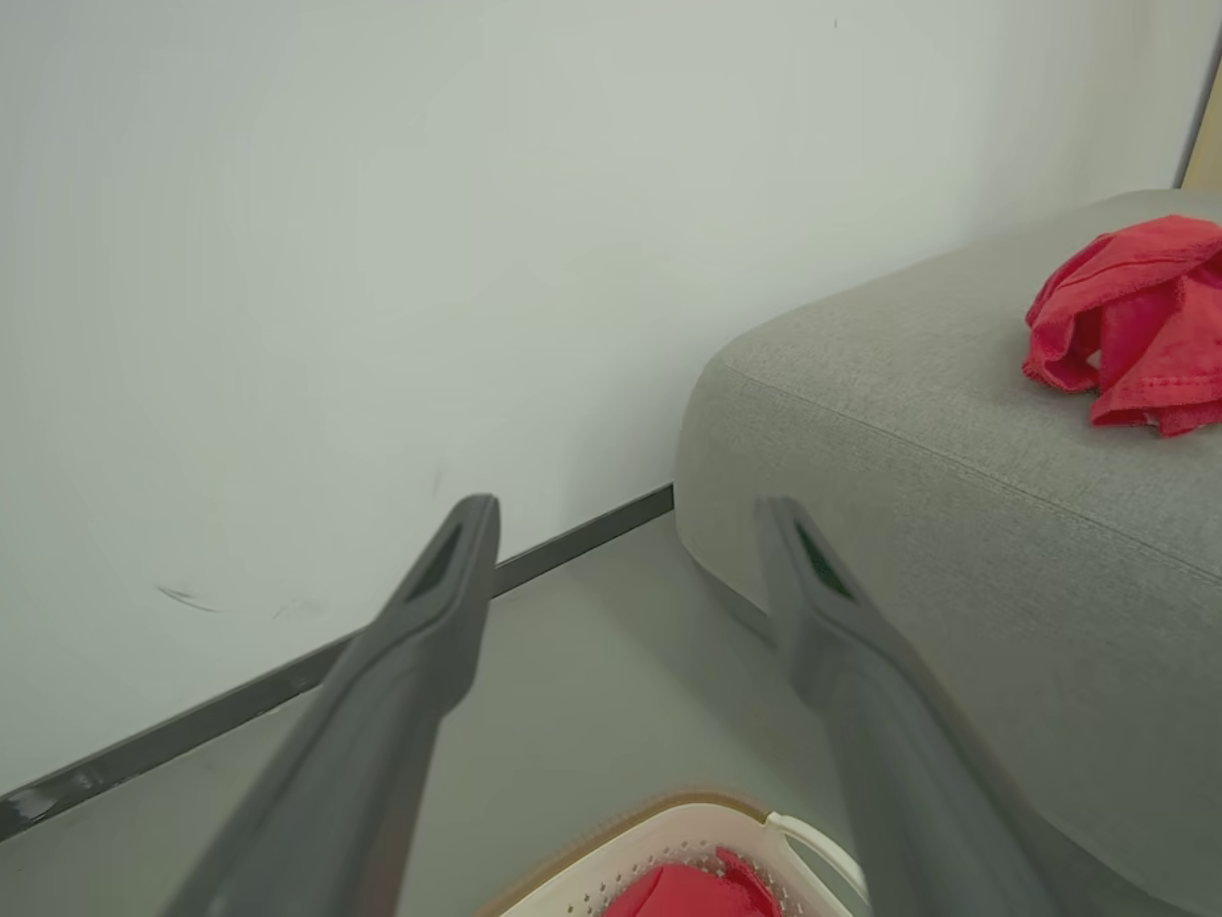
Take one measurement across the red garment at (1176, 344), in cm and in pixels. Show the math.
True size: about 13.5 cm
Opposite edges: (1151, 220), (1194, 427)
Size in pixels = sqrt((1194 - 1151)^2 + (427 - 220)^2) = 211 px
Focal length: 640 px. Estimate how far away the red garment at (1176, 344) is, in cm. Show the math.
Distance from the camera = focal length * true size / size in pixels = 640 * 13.5 / 211 = 40.9 cm
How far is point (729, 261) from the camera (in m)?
0.852
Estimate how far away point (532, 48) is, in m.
0.602
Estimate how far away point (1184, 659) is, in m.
0.347
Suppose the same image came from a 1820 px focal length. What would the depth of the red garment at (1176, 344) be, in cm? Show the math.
Distance from the camera = focal length * true size / size in pixels = 1820 * 13.5 / 211 = 116.4 cm
